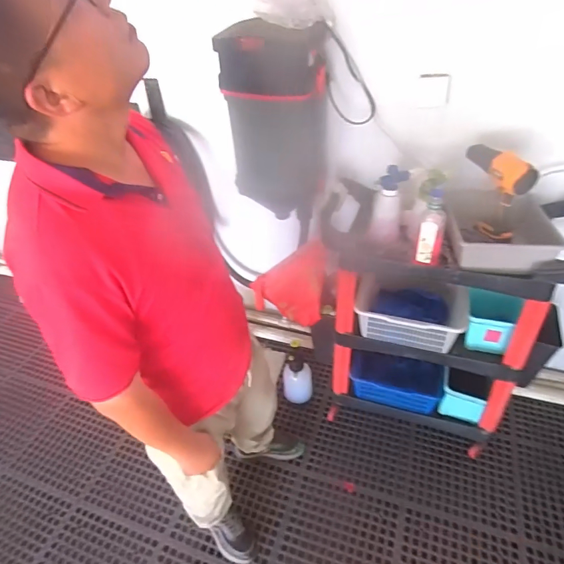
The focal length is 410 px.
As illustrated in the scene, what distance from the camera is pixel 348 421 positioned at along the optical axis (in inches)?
70.35

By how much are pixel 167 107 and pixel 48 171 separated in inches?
51.95

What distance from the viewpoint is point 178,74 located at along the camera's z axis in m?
1.646

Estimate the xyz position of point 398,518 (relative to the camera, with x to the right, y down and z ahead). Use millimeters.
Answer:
(423, 856, 1468)

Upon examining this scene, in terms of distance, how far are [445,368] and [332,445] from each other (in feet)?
1.859

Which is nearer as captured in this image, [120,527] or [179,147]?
[120,527]

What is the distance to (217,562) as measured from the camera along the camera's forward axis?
139.5cm

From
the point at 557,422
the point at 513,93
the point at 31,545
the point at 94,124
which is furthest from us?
the point at 557,422

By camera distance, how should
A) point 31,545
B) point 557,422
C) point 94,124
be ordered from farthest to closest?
point 557,422 > point 31,545 > point 94,124

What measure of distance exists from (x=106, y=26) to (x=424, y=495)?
169.4cm

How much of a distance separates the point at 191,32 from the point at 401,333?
1379 mm

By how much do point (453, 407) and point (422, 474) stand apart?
0.290m

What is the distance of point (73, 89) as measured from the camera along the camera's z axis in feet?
1.637

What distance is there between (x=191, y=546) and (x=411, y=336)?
1069 millimetres

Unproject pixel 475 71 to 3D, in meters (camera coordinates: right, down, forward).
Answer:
(0.613, -0.668, 1.287)

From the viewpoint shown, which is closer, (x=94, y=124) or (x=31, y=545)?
(x=94, y=124)

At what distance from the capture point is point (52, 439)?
181.1cm

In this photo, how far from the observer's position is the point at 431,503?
1496 mm

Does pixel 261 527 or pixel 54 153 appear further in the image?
pixel 261 527

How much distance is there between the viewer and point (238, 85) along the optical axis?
1318 millimetres

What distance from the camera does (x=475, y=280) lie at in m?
1.224

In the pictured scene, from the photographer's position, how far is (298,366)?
1751mm

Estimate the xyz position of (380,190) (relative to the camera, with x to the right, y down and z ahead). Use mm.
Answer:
(325, -303, 1341)
